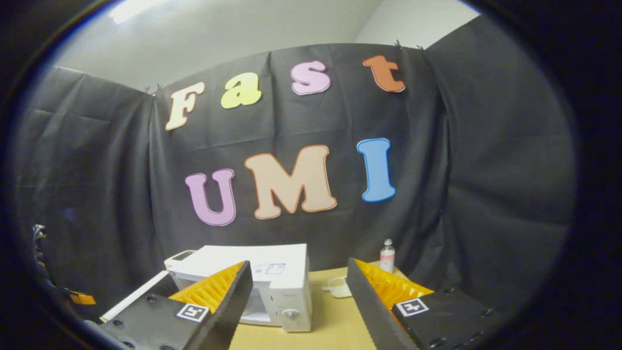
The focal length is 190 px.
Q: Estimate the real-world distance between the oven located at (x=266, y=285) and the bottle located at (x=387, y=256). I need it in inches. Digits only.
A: 20.1
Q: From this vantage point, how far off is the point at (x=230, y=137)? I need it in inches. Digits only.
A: 31.6
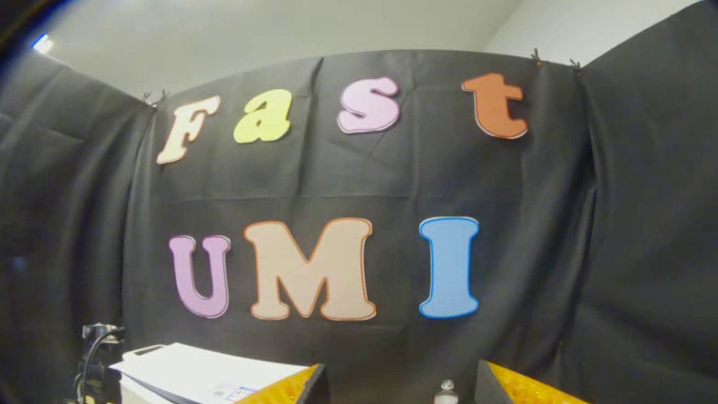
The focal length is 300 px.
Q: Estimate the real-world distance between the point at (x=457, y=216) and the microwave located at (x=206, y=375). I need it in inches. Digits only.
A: 30.2
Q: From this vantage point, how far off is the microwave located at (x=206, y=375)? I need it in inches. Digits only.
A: 17.8
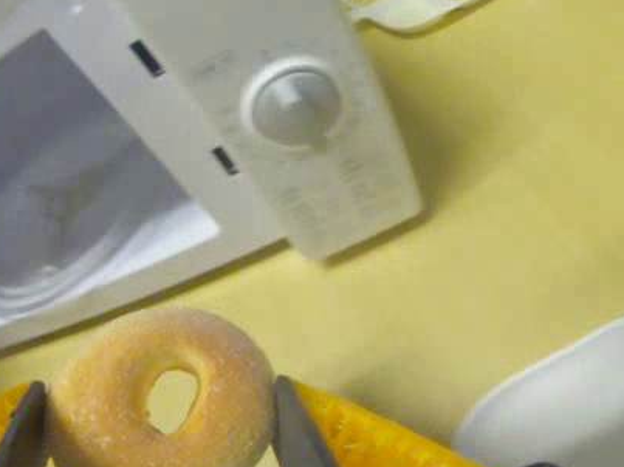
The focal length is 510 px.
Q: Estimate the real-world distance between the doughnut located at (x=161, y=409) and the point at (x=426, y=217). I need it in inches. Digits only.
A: 8.7
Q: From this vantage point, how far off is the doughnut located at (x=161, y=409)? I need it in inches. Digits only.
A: 11.7
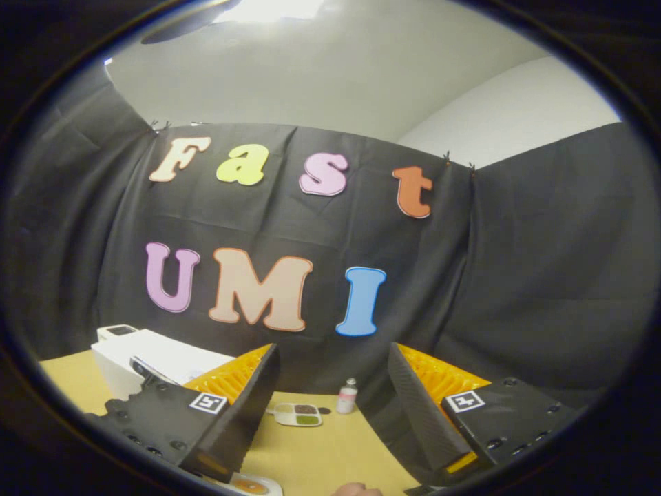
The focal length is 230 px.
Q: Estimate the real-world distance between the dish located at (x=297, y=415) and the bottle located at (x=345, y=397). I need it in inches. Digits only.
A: 7.7
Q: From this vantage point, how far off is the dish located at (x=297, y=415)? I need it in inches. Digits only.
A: 21.8
